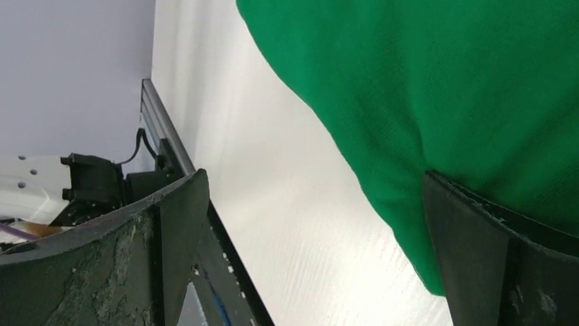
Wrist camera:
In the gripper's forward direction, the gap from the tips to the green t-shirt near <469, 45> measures 0.027 m.
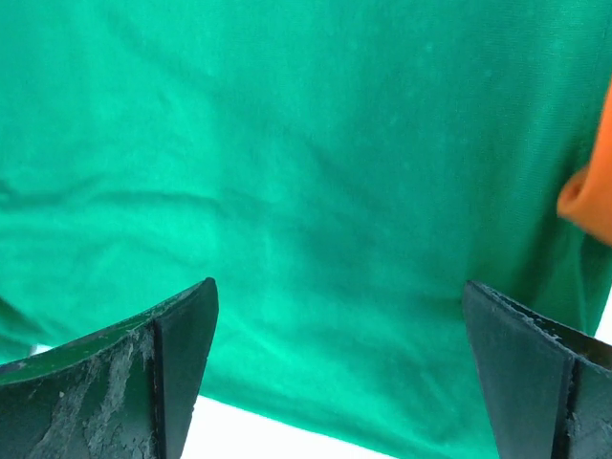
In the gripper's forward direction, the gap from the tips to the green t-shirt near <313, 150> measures 0.047 m.
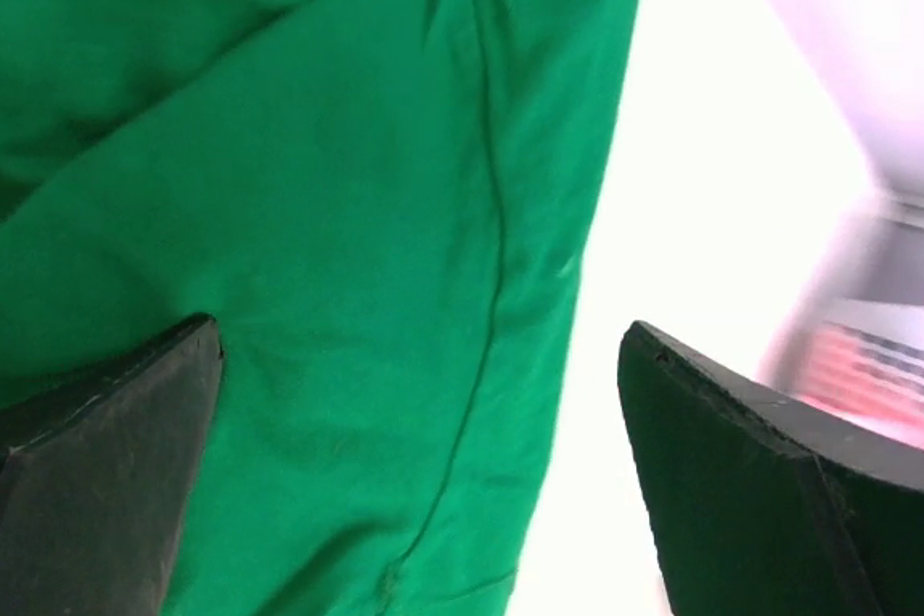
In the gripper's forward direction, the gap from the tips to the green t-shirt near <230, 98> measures 0.029 m.
